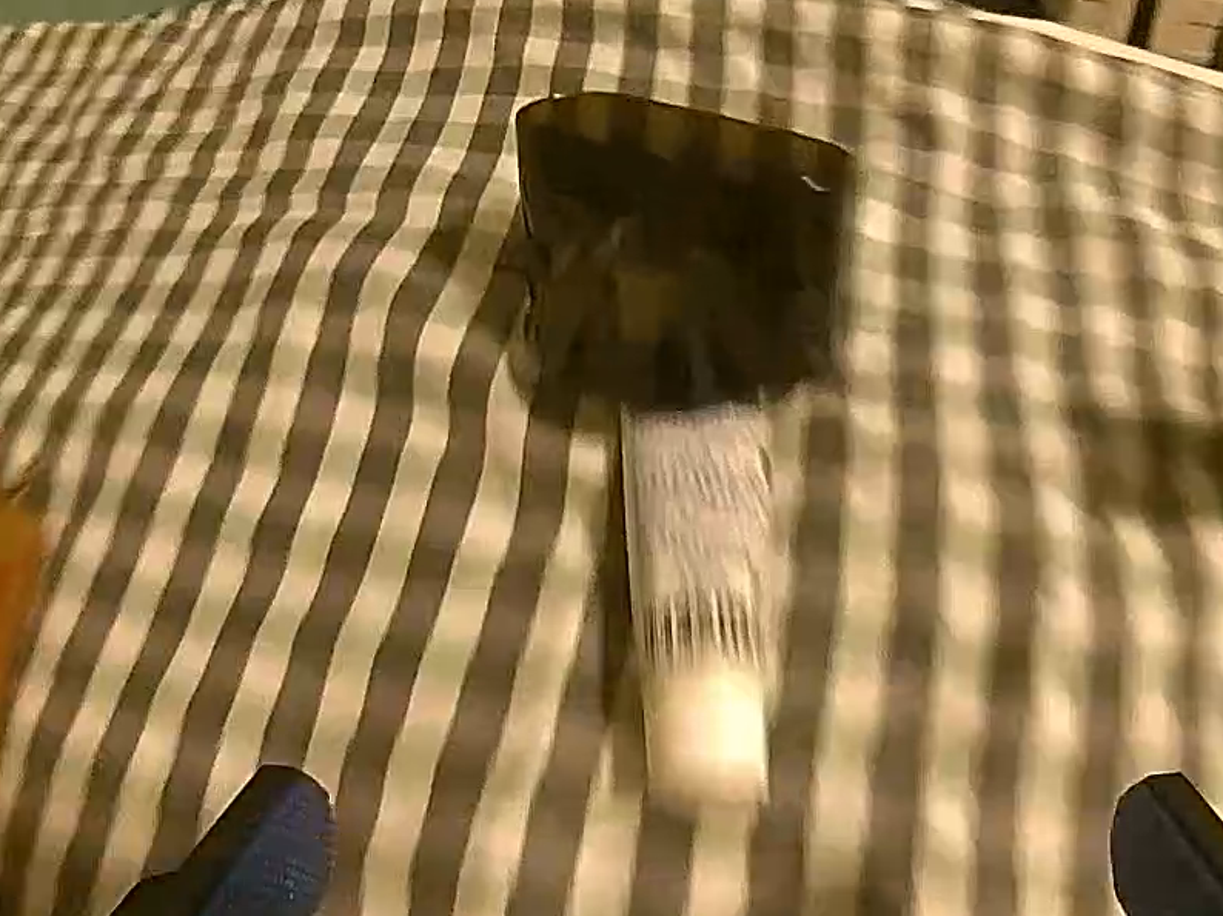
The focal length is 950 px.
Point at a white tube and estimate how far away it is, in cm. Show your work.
Location: (692, 471)
Edges: (693, 412), (712, 810)
Size in pixels = √((712 - 693)² + (810 - 412)²) = 398 px
Actual size ≈ 7.3 cm
Depth = focal length · actual size / size in pixels = 950 · 7.3 / 398 = 17.4 cm
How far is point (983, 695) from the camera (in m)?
0.163
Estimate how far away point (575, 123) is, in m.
0.174
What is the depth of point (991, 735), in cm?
15.9
